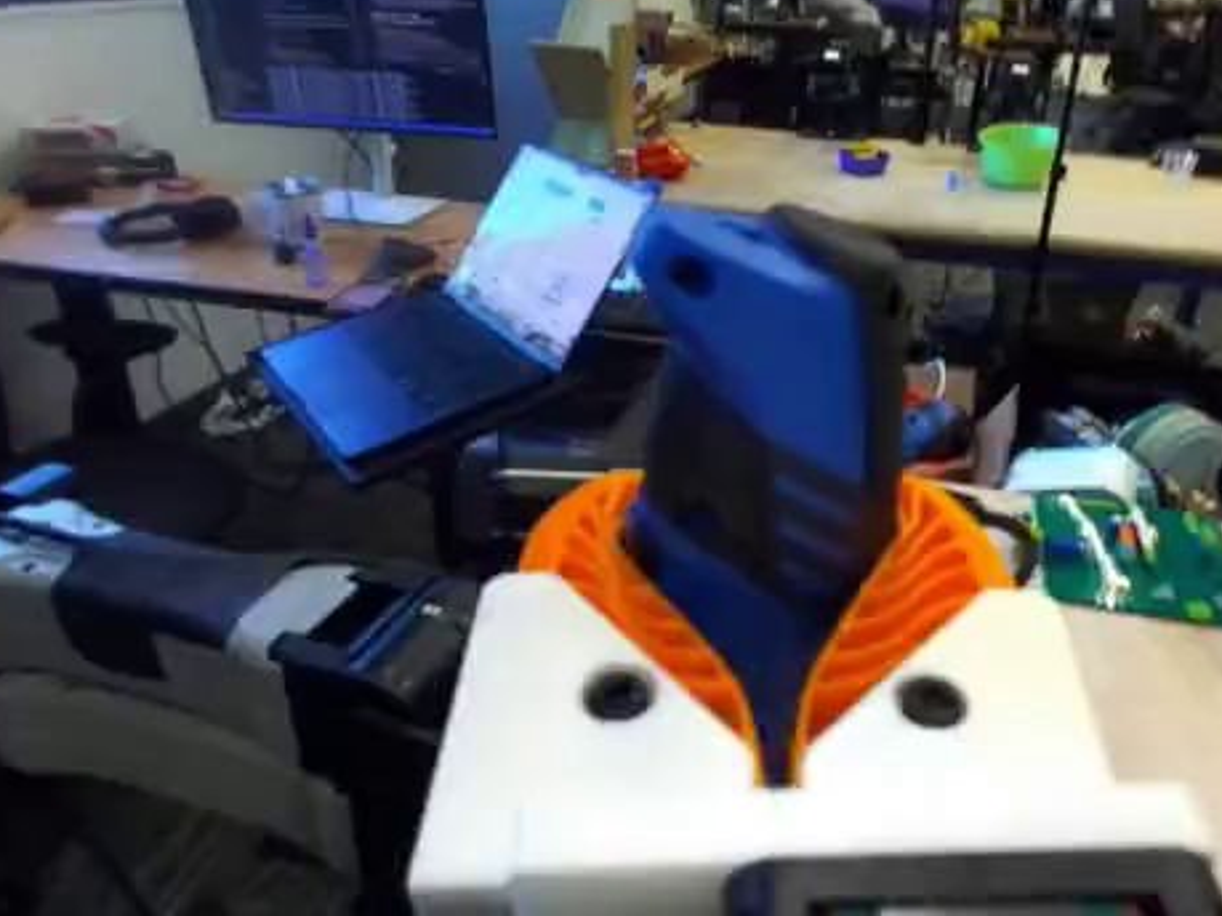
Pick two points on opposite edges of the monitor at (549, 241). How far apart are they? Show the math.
Real size ~ 21.8 cm
Edges: (499, 330), (590, 171)
Apparent size = sqrt((590 - 499)**2 + (330 - 171)**2) = 183 px
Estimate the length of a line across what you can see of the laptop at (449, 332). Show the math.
Real size ~ 43.1 cm
Edges: (316, 435), (635, 190)
Apparent size = sqrt((635 - 316)**2 + (435 - 190)**2) = 402 px
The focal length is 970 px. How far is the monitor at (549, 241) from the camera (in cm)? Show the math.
Distance from the camera = focal length * real size / apparent size = 970 * 21.8 / 183 = 115.6 cm
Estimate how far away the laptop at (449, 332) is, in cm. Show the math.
Distance from the camera = focal length * real size / apparent size = 970 * 43.1 / 402 = 104.0 cm
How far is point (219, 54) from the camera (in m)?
1.917
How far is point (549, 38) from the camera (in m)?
2.543
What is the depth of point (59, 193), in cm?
203.6
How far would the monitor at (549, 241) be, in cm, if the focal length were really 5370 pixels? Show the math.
Distance from the camera = focal length * real size / apparent size = 5370 * 21.8 / 183 = 639.7 cm
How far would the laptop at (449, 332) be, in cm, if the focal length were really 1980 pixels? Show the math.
Distance from the camera = focal length * real size / apparent size = 1980 * 43.1 / 402 = 212.3 cm
